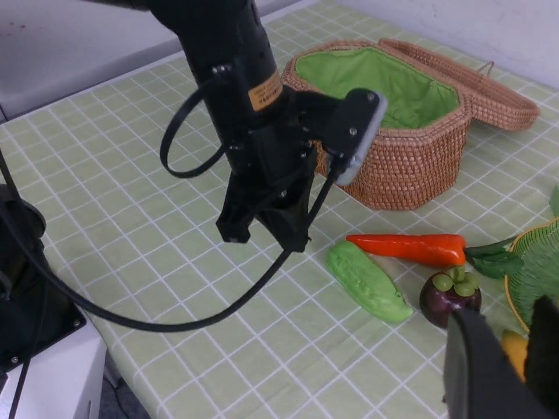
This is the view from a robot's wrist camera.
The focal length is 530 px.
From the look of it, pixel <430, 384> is 21 inches from the camera.
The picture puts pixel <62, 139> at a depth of 35 inches.
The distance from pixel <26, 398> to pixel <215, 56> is 17 inches.
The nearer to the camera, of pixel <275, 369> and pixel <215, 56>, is pixel <215, 56>.
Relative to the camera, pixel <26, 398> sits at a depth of 23 inches.
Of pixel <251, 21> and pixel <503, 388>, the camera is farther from pixel <251, 21>.
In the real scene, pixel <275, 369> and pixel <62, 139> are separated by 22 inches, point to point.
